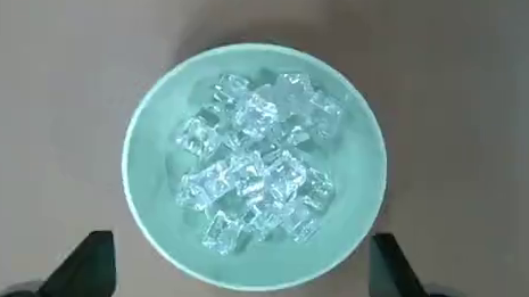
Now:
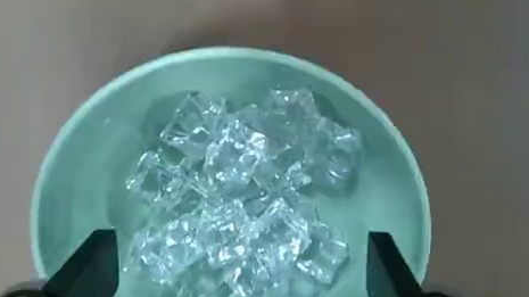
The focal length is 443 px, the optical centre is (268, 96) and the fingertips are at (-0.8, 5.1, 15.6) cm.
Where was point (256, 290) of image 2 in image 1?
[269, 214]
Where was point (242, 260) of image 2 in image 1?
[260, 192]
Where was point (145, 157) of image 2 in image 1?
[190, 121]
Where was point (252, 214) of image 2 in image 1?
[266, 162]
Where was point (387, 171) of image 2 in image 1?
[360, 130]
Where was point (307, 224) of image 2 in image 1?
[305, 169]
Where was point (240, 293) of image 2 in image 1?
[258, 216]
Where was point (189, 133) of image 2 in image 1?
[223, 103]
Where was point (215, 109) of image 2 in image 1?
[241, 87]
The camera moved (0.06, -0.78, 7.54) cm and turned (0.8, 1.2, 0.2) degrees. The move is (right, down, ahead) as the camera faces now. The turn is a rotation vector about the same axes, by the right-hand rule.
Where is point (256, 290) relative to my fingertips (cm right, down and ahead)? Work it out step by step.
In image 1: (269, 214)
Lens distortion: small
With the camera's turn undone = (269, 214) rotated by (-0.8, -1.2, -0.2) degrees = (260, 221)
Shift in y = 221 - 290 = -69 px
Pixels from centre = 221 - 96 = 125 px
Depth = (focal length * move down - pixels from centre * move ahead) / shift = (443 * (-0.78) - 125 * 7.54) / (-69) = (-345.54 - 942.5) / (-69) = -1288.04 / (-69) = 18.7 cm
Right of the camera = (x - centre x) * depth / focal length = (256 - 268) * 18.7 / 443 = -0.5 cm
Down from the camera = (y - centre y) * depth / focal length = (290 - 96) * 18.7 / 443 = 8.2 cm
Offset = (right, down, depth) - fingertips = (-0.5, 8.2, 18.7) - (-0.8, 5.1, 15.6) = (0.3, 3.1, 3.1) cm
Would closing now pinch that exact spot? no
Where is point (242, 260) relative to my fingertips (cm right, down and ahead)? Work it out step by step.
In image 1: (260, 192)
Lens distortion: small
With the camera's turn undone = (260, 192) rotated by (-0.8, -1.2, -0.2) degrees = (251, 199)
Shift in y = 199 - 260 = -61 px
Pixels from centre = 199 - 96 = 103 px
Depth = (focal length * move down - pixels from centre * move ahead) / shift = (443 * (-0.78) - 103 * 7.54) / (-61) = (-345.54 - 776.62) / (-61) = -1122.16 / (-61) = 18.4 cm
Right of the camera = (x - centre x) * depth / focal length = (242 - 268) * 18.4 / 443 = -1.1 cm
Down from the camera = (y - centre y) * depth / focal length = (260 - 96) * 18.4 / 443 = 6.8 cm
Offset = (right, down, depth) - fingertips = (-1.1, 6.8, 18.4) - (-0.8, 5.1, 15.6) = (-0.3, 1.7, 2.8) cm
Would closing now pinch that exact spot? no
